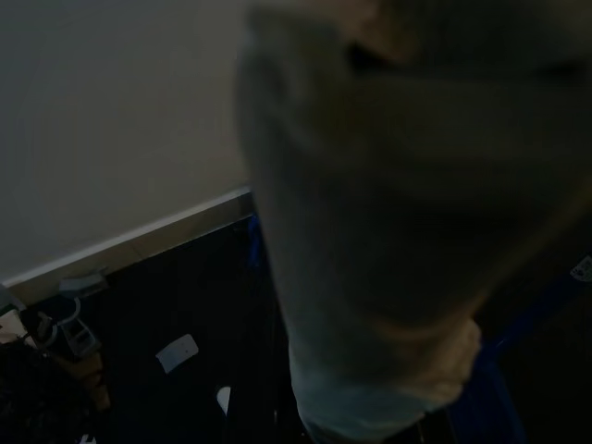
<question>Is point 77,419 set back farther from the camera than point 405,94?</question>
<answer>yes</answer>
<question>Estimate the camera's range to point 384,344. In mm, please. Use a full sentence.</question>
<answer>Judging by eye, point 384,344 is 65 millimeters from the camera.</answer>
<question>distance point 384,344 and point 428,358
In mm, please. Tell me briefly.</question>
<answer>Straight-line distance, point 384,344 to point 428,358: 9 millimeters.</answer>
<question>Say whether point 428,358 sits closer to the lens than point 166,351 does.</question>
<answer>yes</answer>
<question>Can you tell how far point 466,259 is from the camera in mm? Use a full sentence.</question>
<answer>The distance between the lens and point 466,259 is 62 millimeters.</answer>
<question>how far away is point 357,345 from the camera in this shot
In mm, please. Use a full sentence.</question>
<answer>Point 357,345 is at a depth of 66 millimeters.</answer>
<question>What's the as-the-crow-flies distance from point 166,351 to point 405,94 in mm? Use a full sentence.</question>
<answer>Point 405,94 lies at a distance from point 166,351 of about 724 millimeters.</answer>
